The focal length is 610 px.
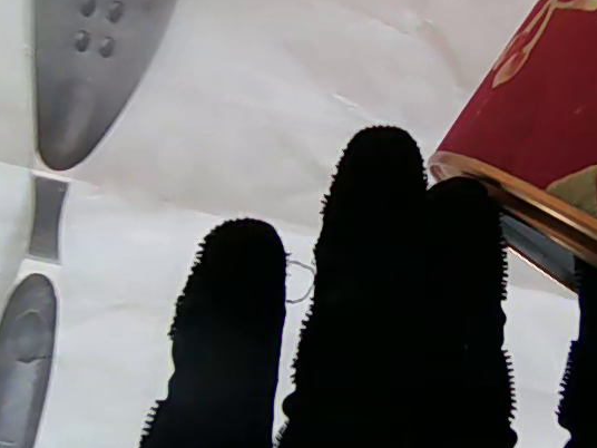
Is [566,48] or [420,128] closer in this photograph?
[566,48]

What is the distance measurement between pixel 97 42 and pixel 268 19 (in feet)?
0.293

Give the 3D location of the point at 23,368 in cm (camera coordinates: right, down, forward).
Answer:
(-13.5, 7.3, 33.0)

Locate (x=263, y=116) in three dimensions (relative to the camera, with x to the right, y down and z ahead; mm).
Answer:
(-16, -57, 336)

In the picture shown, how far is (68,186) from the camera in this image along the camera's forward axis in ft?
1.110

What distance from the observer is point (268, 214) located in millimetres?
333

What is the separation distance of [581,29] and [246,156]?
0.244 metres

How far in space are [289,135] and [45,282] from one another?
0.145m

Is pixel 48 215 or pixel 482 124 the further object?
pixel 48 215

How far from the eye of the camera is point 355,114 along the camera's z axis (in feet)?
1.095

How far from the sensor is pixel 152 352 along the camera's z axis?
1.080ft

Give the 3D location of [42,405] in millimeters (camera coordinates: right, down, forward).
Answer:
(-126, 92, 330)

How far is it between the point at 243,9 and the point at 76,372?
208 millimetres

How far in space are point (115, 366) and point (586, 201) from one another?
0.284 m

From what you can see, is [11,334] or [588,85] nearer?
[588,85]

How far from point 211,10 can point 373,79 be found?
0.093m

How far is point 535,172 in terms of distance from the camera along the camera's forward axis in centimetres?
10.0

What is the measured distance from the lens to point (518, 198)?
0.327ft

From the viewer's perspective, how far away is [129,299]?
1.089ft

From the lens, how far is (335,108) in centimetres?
33.4

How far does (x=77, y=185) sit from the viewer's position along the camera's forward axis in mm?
338
